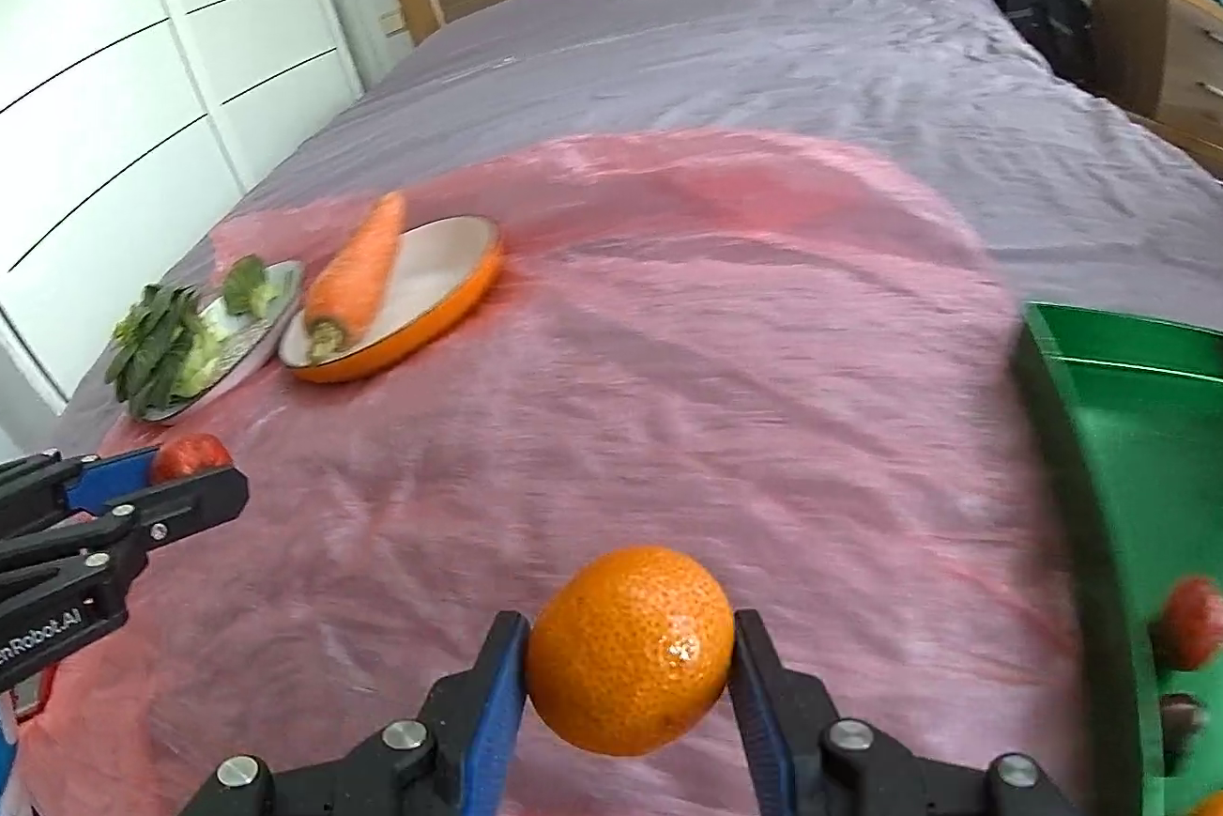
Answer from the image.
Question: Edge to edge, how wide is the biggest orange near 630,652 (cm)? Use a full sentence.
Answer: Side to side, the width of the biggest orange near 630,652 is about 4.3 centimetres.

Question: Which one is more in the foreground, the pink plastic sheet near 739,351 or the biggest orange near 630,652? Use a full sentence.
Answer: Out of the pink plastic sheet near 739,351 and the biggest orange near 630,652, closest to the camera is the biggest orange.

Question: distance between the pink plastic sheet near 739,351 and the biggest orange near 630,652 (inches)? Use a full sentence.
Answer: The distance from the pink plastic sheet near 739,351 to the biggest orange near 630,652 is 6.9 inches.

